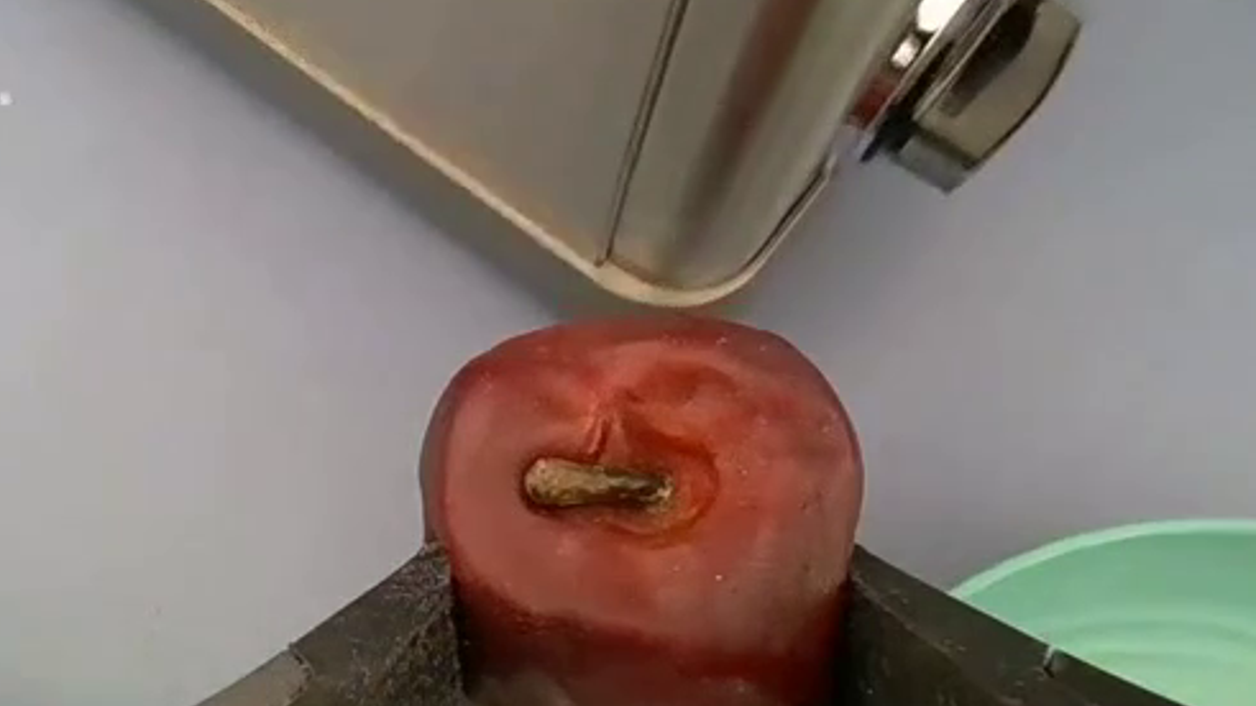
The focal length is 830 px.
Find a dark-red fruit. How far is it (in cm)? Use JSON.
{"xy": [645, 477], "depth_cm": 10.2}
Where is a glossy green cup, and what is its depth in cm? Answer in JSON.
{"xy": [1213, 610], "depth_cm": 18.7}
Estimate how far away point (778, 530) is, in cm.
9.6
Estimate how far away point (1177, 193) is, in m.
0.24
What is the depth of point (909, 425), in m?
0.21
